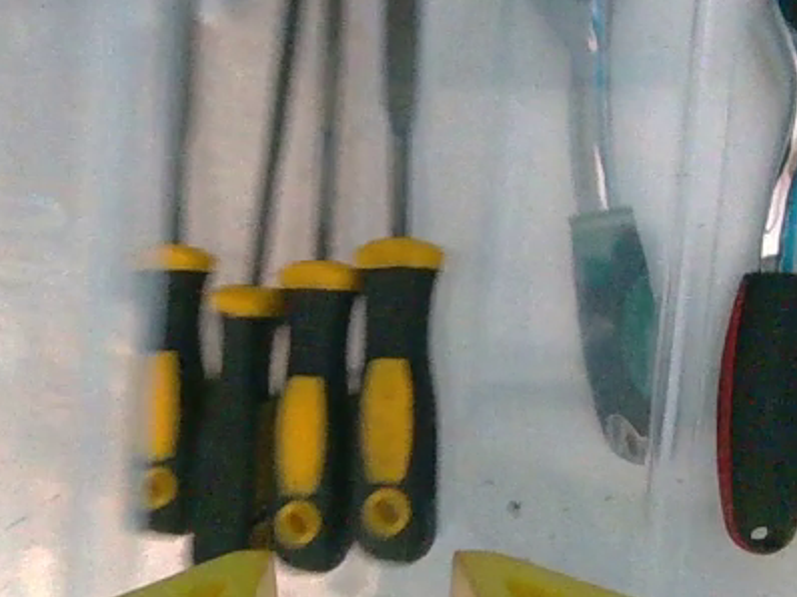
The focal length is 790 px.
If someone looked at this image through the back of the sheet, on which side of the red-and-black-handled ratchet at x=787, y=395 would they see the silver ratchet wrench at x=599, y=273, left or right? Right
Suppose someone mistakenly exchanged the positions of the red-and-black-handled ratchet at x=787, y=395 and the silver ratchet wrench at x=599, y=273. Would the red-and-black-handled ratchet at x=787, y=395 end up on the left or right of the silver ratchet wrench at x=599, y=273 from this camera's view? Left
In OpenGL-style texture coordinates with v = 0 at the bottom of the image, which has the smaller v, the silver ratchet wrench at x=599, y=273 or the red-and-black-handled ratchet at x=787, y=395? The red-and-black-handled ratchet
